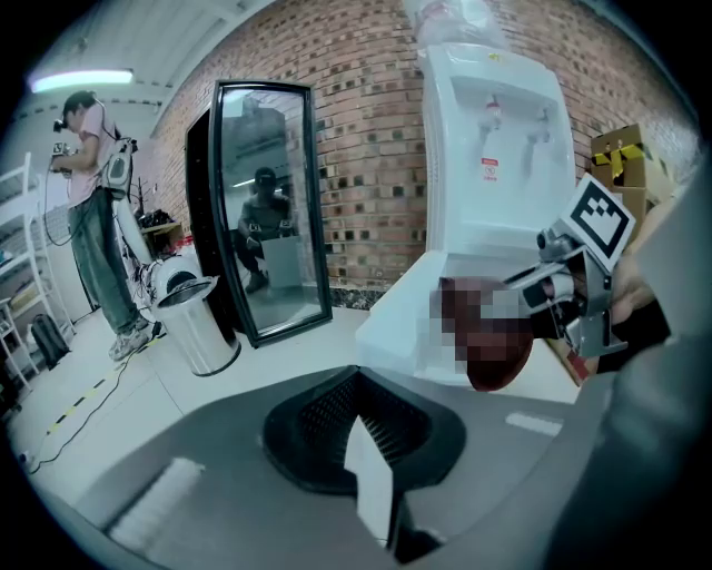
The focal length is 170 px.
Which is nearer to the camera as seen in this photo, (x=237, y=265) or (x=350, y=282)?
(x=237, y=265)

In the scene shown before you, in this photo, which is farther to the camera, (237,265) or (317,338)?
(317,338)

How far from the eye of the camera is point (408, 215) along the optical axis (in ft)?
2.122

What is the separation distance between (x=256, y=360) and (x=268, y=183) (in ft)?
2.183

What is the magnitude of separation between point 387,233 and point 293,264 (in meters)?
0.420

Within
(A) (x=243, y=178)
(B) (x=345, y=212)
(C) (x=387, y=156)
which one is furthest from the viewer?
(B) (x=345, y=212)

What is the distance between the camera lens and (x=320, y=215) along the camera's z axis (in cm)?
61.3

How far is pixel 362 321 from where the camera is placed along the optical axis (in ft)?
2.548

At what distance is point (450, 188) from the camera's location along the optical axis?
0.244 m

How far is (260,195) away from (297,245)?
0.230m

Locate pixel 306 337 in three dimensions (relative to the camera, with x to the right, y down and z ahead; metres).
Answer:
(-0.208, 0.234, 0.690)

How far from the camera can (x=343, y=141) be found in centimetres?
60.1

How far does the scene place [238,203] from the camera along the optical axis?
464 millimetres

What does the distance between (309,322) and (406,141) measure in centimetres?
86.1

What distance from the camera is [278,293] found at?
64.1 centimetres

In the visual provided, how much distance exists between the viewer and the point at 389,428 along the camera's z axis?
0.073 metres

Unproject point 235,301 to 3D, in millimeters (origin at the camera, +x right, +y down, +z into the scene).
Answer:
(-420, 61, 516)

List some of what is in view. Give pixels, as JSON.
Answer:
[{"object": "cloth", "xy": [506, 356]}, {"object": "dispenser", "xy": [490, 145]}]
